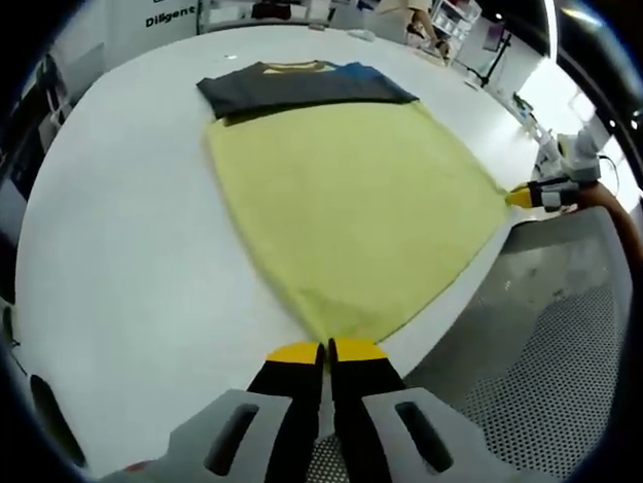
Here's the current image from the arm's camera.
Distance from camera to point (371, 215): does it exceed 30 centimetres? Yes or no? No.
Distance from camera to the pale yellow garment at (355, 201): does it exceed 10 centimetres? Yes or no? Yes.
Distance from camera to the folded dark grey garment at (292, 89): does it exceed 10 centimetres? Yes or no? Yes.
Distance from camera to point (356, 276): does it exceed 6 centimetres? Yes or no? Yes.
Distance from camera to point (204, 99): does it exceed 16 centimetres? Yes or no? Yes.
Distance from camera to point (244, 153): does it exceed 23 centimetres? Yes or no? No.
